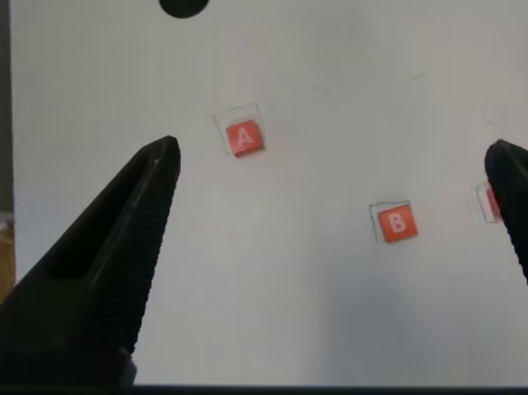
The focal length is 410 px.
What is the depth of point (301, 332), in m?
0.385
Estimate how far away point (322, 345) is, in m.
0.382
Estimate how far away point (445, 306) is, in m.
0.387
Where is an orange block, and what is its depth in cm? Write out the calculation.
Pixel: (397, 222)
Edges: (382, 228), (413, 219)
Size in pixels = sqrt((413 - 382)**2 + (228 - 219)**2) = 32 px
True size ~ 3.2 cm
Distance = focal length * true size / size in pixels = 410 * 3.2 / 32 = 41.0 cm
